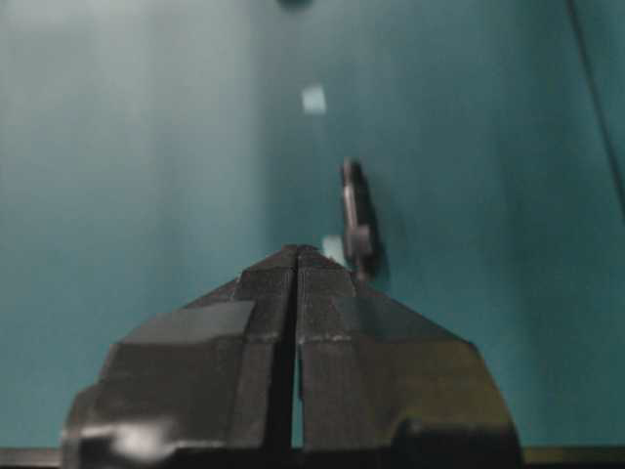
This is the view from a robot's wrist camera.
**Tell me how far into the scene the surface at (x=562, y=29) sits, measured from the camera.**
0.340 metres.

**need distance the surface at (x=465, y=109) to the shaft seen at (x=356, y=216)**
0.081 metres.

**How far from the camera would you say the shaft seen at (x=356, y=216) is?**
0.321 metres.

**Say the depth of the surface at (x=492, y=51).**
0.340 metres.

**What's the camera depth reading for the surface at (x=73, y=190)?**
0.345 metres.

**Along the viewing direction, how far away is the surface at (x=520, y=121)?**
0.328 metres.

**Check whether the distance from the camera to the surface at (x=208, y=151) exceeds 0.2 metres. Reply YES or NO.**
YES.

**Depth of the surface at (x=77, y=182) from the viewer?**
0.346 metres.

